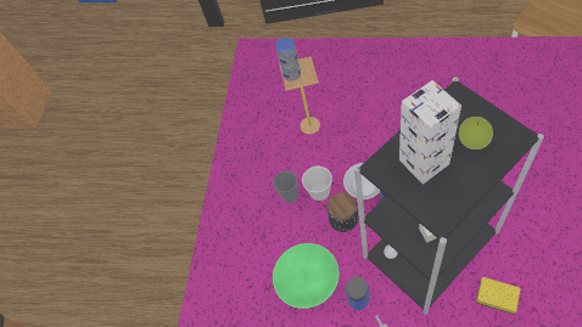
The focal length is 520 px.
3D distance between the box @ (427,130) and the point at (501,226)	72 cm
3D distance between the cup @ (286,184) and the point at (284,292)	34 cm
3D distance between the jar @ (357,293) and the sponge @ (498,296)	39 cm
